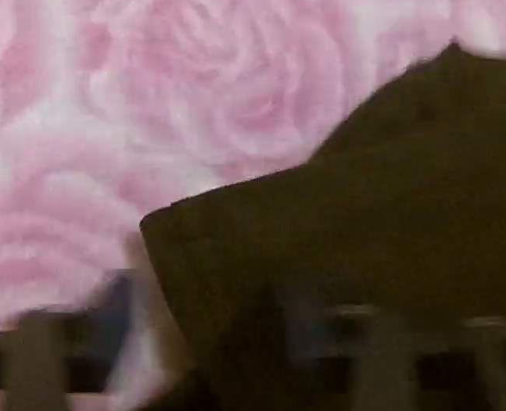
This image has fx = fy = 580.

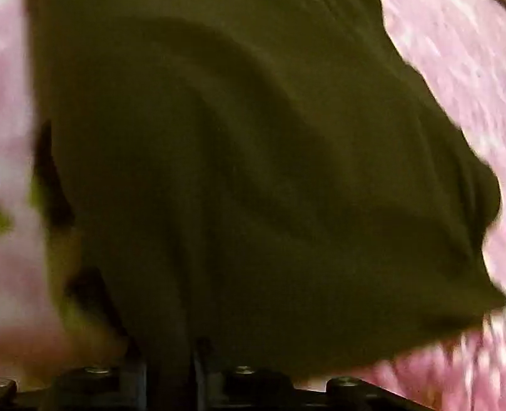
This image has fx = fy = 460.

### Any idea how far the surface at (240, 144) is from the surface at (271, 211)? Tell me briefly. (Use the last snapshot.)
I'd say 2.6 cm.

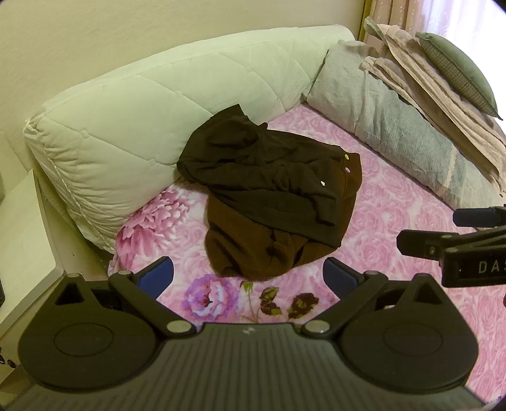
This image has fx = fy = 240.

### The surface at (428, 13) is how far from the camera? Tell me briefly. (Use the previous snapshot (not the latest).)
I'd say 48.3 cm.

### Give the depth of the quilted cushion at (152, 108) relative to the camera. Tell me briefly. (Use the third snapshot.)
Depth: 44.9 cm.

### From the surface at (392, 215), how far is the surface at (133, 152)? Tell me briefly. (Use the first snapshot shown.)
8.7 cm or so.

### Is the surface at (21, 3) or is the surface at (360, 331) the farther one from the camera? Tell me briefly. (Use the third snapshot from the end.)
The more distant is the surface at (21, 3).

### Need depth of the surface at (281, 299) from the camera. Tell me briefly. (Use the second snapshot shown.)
It's about 15.9 cm away.

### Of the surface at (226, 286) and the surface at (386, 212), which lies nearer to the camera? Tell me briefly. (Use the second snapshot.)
It's the surface at (226, 286).

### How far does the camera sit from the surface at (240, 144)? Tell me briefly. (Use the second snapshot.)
Its depth is about 16.1 cm.

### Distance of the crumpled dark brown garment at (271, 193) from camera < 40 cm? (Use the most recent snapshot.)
no

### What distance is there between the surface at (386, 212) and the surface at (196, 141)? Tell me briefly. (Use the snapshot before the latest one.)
approx 10.4 cm

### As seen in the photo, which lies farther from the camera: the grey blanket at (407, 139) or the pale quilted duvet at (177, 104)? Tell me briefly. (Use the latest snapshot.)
The grey blanket is further away.

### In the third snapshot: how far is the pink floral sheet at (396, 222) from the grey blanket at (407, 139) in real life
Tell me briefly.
It's about 27.3 cm.

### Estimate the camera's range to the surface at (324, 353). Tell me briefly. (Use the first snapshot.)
Estimated at 9.4 cm.

